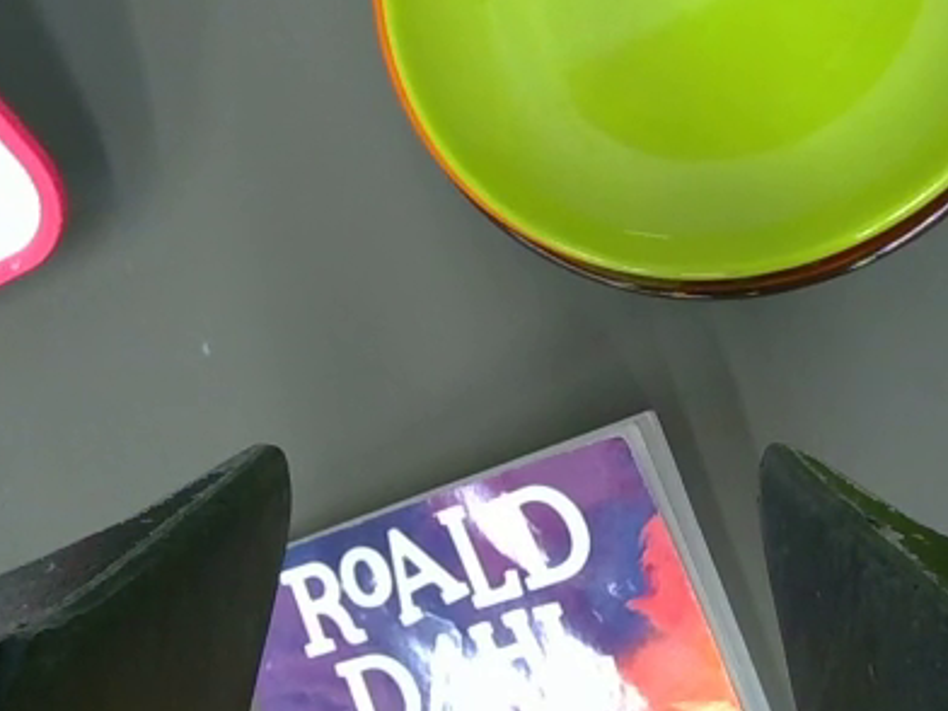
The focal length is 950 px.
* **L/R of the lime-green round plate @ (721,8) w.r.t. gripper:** right
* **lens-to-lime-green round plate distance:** 0.218 metres
